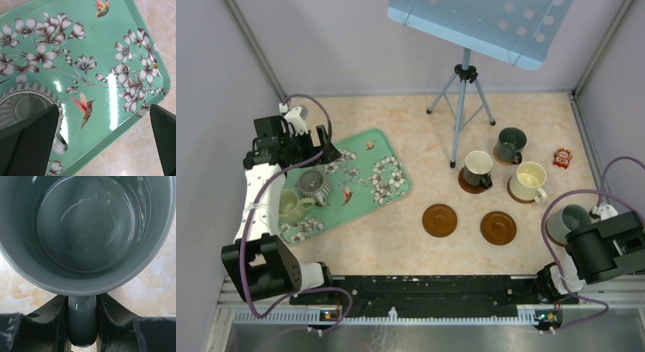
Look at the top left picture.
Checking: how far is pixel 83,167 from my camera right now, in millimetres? 322 mm.
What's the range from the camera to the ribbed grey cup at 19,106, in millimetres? 289 mm.
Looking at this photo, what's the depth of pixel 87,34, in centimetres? 31.7 cm.
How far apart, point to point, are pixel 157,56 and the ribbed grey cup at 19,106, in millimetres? 306 mm.
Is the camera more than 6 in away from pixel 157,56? Yes.
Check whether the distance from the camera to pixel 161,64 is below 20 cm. No.
